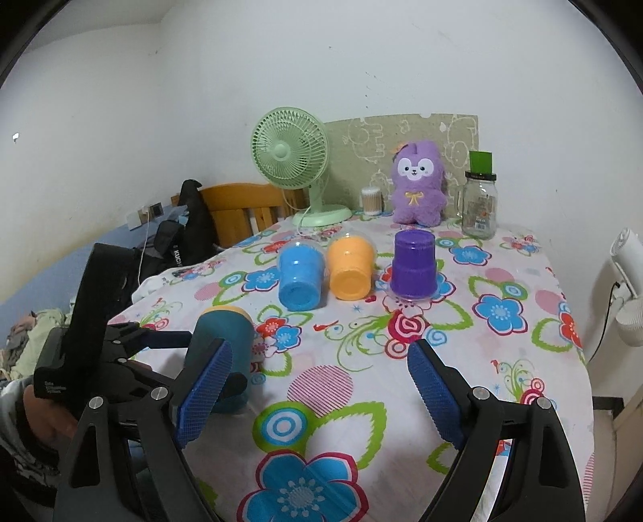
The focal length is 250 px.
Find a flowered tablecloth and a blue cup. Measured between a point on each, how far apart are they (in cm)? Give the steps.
Flowered tablecloth: at (401, 421), depth ≈ 16.8 cm
Blue cup: at (299, 280), depth ≈ 30.3 cm
Difference across the image ≈ 14.5 cm
Depth difference = 30.3 − 16.8 = 13.5 cm
Total distance = √(difference across the image² + depth difference²) = √(14.5² + 13.5²) = 19.8 cm
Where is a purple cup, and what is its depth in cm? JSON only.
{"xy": [414, 265], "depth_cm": 29.0}
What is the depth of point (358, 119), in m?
0.60
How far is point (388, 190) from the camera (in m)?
0.67
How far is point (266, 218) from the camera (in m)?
0.94
